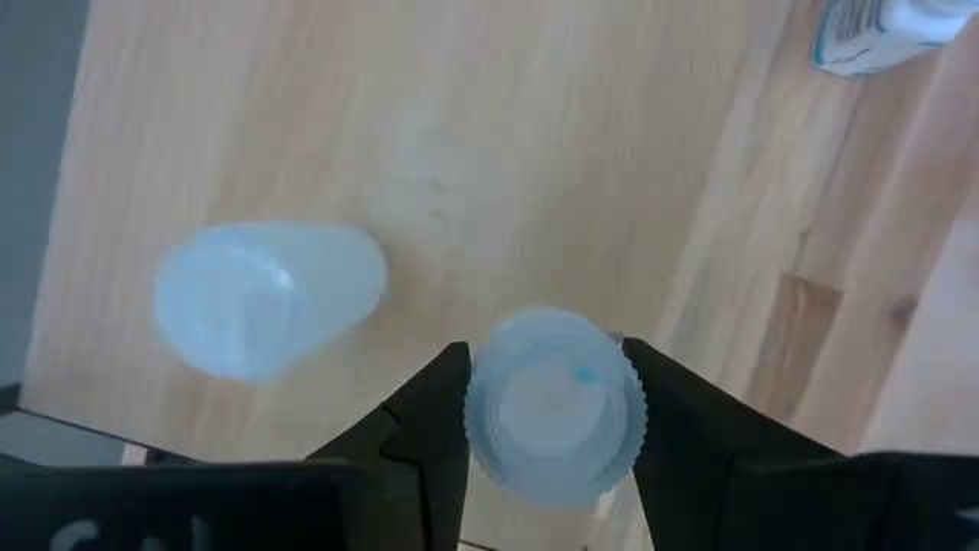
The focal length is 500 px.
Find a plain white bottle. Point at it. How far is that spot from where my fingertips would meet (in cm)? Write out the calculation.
Where the fingertips would meet: at (539, 367), depth ≈ 11.0 cm
Plain white bottle: at (269, 299), depth ≈ 9.8 cm
Ahead = object depth − fingertip depth = 9.8 − 11.0 = -1.2 cm
Right of the fingertips ≈ -5.4 cm
Down from the fingertips ≈ -1.5 cm
Distance = √(ahead² + right² + down²) = √((-1.2)² + (-5.4)² + (-1.5)²) = 5.7 cm
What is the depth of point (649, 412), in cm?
8.4
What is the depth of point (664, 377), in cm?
8.5
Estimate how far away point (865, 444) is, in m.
0.302
